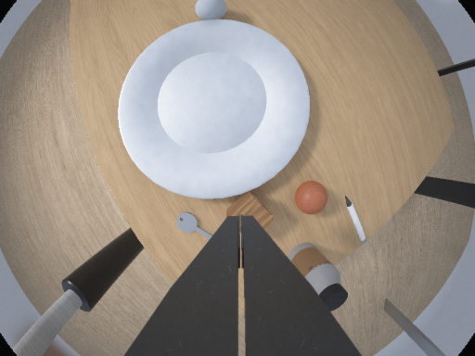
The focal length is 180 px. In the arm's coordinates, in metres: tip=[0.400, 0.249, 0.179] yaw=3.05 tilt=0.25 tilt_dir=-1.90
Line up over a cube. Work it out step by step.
Cube: at (250, 209)
Spot straight below the gripper: (234, 192)
Error right in the picture ≈ 0.015 m
Error up in the picture ≈ -0.016 m
Picture right, in the arm's axes = (cos(yaw), sin(yaw)) = (cos(3.05), sin(3.05)) = (-0.996, 0.091)
Picture up, in the arm's axes = (-sin(yaw), cos(yaw)) = (-0.091, -0.996)
Move = error right × picture right + error up × picture up = 0.015 × (-0.996, 0.091) + (-0.016) × (-0.091, -0.996) = (-0.013, 0.017) m
New position = tip + move = (0.400, 0.249) + (-0.013, 0.017) = (0.387, 0.266) m
Distance to move = √((-0.013)² + 0.017²) = 0.021 m
Lined up before the move (within 0.02 m)? 0.021 ≥ 0.02, so no
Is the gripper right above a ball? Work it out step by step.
Ball: at (311, 197)
Spot straight below the gripper: (234, 192)
Error right in the picture ≈ 0.080 m
Error up in the picture ≈ -0.006 m
Picture right, in the arm's axes = (cos(yaw), sin(yaw)) = (cos(3.05), sin(3.05)) = (-0.996, 0.091)
Picture up, in the arm's axes = (-sin(yaw), cos(yaw)) = (-0.091, -0.996)
Move = error right × picture right + error up × picture up = 0.080 × (-0.996, 0.091) + (-0.006) × (-0.091, -0.996) = (-0.079, 0.013) m
New position = tip + move = (0.400, 0.249) + (-0.079, 0.013) = (0.321, 0.262) m
Distance to move = √((-0.079)² + 0.013²) = 0.080 m
Lined up (within 0.02 m)? 0.080 ≥ 0.02, so no
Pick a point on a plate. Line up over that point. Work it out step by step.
Plate: at (213, 108)
Spot straight below the gripper: (234, 192)
Error right in the picture ≈ -0.022 m
Error up in the picture ≈ 0.094 m
Picture right, in the arm's axes = (cos(yaw), sin(yaw)) = (cos(3.05), sin(3.05)) = (-0.996, 0.091)
Picture up, in the arm's axes = (-sin(yaw), cos(yaw)) = (-0.091, -0.996)
Move = error right × picture right + error up × picture up = -0.022 × (-0.996, 0.091) + 0.094 × (-0.091, -0.996) = (0.013, -0.096) m
New position = tip + move = (0.400, 0.249) + (0.013, -0.096) = (0.413, 0.153) m
Distance to move = √(0.013² + (-0.096)²) = 0.097 m
Lined up before the move (within 0.02 m)? 0.097 ≥ 0.02, so no
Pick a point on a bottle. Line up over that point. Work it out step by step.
Bottle: at (319, 273)
Spot straight below the gripper: (234, 192)
Error right in the picture ≈ 0.085 m
Error up in the picture ≈ -0.082 m
Picture right, in the arm's axes = (cos(yaw), sin(yaw)) = (cos(3.05), sin(3.05)) = (-0.996, 0.091)
Picture up, in the arm's axes = (-sin(yaw), cos(yaw)) = (-0.091, -0.996)
Move = error right × picture right + error up × picture up = 0.085 × (-0.996, 0.091) + (-0.082) × (-0.091, -0.996) = (-0.077, 0.089) m
New position = tip + move = (0.400, 0.249) + (-0.077, 0.089) = (0.323, 0.338) m
Distance to move = √((-0.077)² + 0.089²) = 0.118 m
Lined up before the move (within 0.02 m)? 0.118 ≥ 0.02, so no
